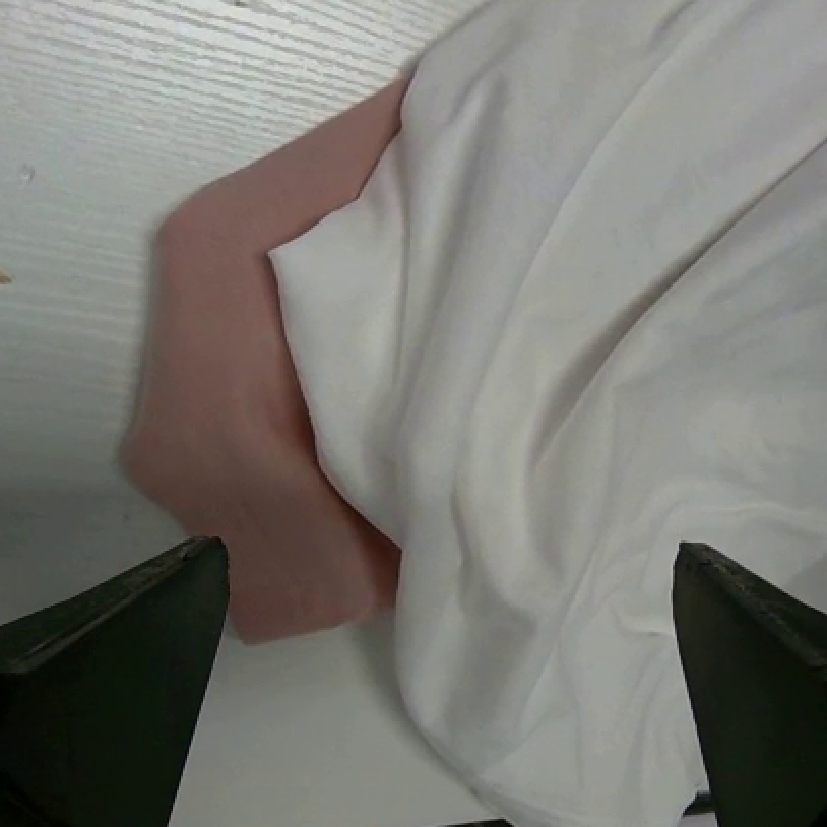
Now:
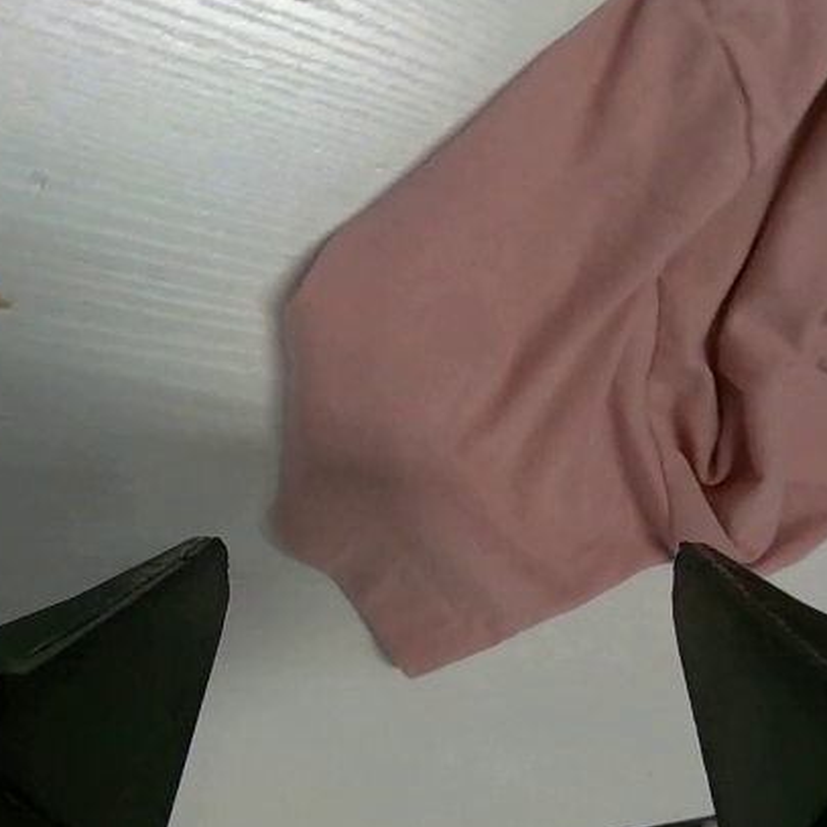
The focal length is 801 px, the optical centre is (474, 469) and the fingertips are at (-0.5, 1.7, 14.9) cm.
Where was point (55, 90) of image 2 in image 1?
[37, 96]
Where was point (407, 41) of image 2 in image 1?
[338, 35]
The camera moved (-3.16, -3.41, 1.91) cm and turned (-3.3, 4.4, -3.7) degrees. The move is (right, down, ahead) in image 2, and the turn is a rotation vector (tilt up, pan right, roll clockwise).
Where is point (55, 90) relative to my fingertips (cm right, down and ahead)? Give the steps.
In image 1: (37, 96)
Lens distortion: small
Corrected for the turn = (37, 96) rotated by (3.3, -4.4, 3.7) degrees = (-33, -13)
Shift in y = -13 - 90 = -103 px
Pixels from centre = -13 - 469 = -482 px
Depth = (focal length · move down - pixels from centre · move ahead) / shift = (801 · (-3.41) - (-482) · 1.91) / (-103) = (-2731.41 - (-920.62)) / (-103) = -1810.79 / (-103) = 17.6 cm
Right of the camera = (x - centre x) · depth / focal length = (55 - 474) · 17.6 / 801 = -9.2 cm
Down from the camera = (y - centre y) · depth / focal length = (90 - 469) · 17.6 / 801 = -8.3 cm
From the fingertips = (right, down, depth) - fingertips = (-9.2, -8.3, 17.6) - (-0.5, 1.7, 14.9) = (-8.7, -10.0, 2.7) cm
Between the fingers? no
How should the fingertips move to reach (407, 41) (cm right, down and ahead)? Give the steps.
In image 1: (338, 35)
Lens distortion: small
Corrected for the turn = (338, 35) rotated by (3.3, -4.4, 3.7) degrees = (299, -44)
Shift in x = 299 - 407 = -108 px
Pixels from centre = 299 - 474 = -175 px
Depth = (focal length · move right - pixels from centre · move ahead) / shift = (801 · (-3.16) - (-175) · 1.91) / (-108) = (-2531.16 - (-334.25)) / (-108) = -2196.91 / (-108) = 20.3 cm
Right of the camera = (x - centre x) · depth / focal length = (407 - 474) · 20.3 / 801 = -1.7 cm
Down from the camera = (y - centre y) · depth / focal length = (41 - 469) · 20.3 / 801 = -10.8 cm
From the fingertips = (right, down, depth) - fingertips = (-1.7, -10.8, 20.3) - (-0.5, 1.7, 14.9) = (-1.2, -12.5, 5.4) cm
Between the fingers? no
